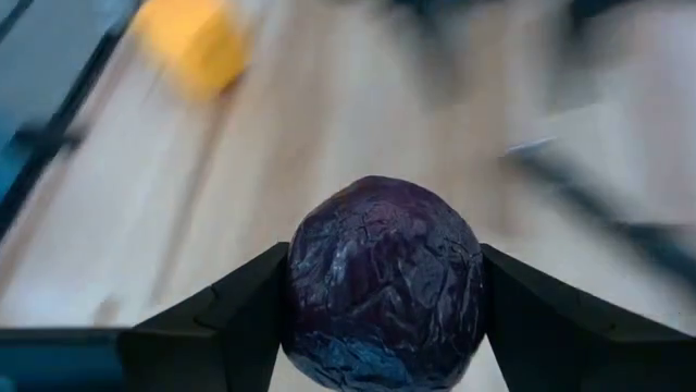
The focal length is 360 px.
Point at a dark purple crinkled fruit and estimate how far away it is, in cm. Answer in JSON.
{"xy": [385, 293], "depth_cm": 7.7}
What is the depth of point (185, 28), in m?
0.257
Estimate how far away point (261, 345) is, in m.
0.080
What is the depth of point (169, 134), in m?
0.302
